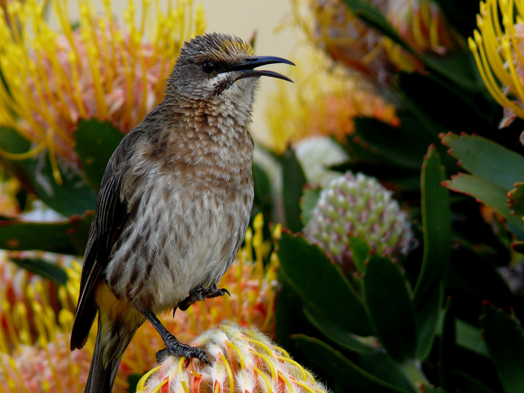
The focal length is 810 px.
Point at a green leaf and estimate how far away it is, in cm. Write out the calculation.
Pixel: (432, 252)
Edge pixels: (424, 359), (432, 145)
Apparent span = √((432 − 424)² + (359 − 145)²) = 214 px
Real span ≈ 8.6 cm
Distance from the camera = focal length × real span / apparent span = 810 × 8.6 / 214 = 32.6 cm
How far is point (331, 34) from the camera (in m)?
0.47
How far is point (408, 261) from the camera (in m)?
0.37
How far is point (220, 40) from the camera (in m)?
0.36
